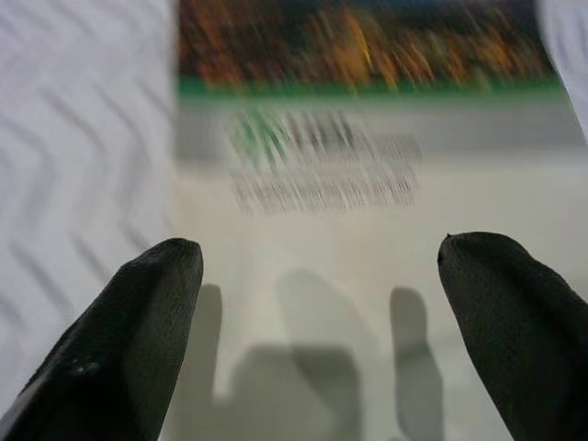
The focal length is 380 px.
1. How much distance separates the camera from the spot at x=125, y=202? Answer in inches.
6.0 inches
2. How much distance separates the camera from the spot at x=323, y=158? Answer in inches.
6.4 inches
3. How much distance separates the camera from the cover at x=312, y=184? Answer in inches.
6.3 inches
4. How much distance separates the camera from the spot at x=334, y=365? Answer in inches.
5.5 inches
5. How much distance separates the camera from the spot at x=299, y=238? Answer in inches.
6.0 inches
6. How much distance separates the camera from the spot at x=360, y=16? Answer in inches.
7.4 inches
